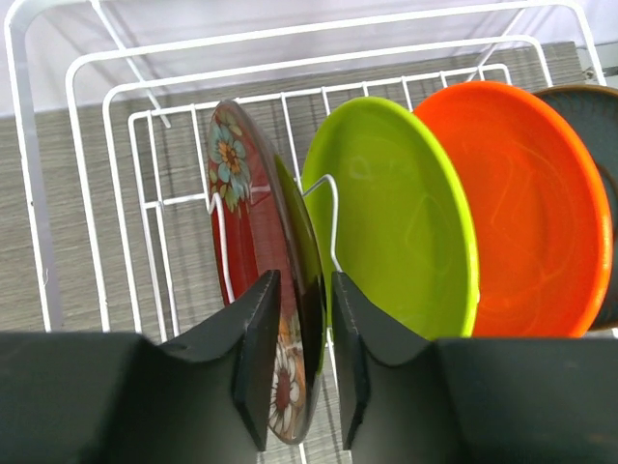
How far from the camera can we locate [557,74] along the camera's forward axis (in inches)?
12.24

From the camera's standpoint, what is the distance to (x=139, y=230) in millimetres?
263

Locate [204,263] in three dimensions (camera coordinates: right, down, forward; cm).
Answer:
(-7.4, 2.2, 26.4)

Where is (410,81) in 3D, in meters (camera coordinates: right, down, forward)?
(0.079, -0.118, 0.296)

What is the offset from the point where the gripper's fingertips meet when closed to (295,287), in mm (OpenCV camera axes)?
(-2, -1, -34)

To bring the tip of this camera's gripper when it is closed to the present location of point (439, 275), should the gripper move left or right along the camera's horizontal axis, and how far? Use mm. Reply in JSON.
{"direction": "right", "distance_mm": 57}

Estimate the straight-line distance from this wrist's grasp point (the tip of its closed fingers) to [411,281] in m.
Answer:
0.059

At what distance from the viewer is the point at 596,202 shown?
139 millimetres

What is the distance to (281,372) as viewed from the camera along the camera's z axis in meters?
0.149

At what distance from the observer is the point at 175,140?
0.269 m

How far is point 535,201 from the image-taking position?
169 millimetres

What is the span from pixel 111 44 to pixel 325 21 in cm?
12.3

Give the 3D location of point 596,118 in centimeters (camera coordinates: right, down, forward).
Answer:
(14.9, -5.9, 19.5)

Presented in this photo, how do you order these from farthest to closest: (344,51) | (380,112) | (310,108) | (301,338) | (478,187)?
(310,108), (344,51), (478,187), (380,112), (301,338)

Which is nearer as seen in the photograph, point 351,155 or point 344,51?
point 351,155

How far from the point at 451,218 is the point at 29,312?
0.269 m

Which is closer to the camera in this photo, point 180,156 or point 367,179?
point 367,179

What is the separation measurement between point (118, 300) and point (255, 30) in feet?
0.639

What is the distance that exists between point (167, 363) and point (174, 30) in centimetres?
21.8

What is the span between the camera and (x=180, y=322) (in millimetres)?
258

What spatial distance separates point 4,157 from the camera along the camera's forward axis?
0.258 meters

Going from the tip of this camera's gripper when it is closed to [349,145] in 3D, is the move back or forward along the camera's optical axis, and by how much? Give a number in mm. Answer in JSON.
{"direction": "forward", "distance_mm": 57}

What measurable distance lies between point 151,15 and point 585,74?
36.3cm

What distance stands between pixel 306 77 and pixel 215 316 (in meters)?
0.236

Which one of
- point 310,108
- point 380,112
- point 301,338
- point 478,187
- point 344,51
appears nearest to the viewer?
point 301,338

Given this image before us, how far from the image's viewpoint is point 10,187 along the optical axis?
0.842 feet

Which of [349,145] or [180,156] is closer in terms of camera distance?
[349,145]
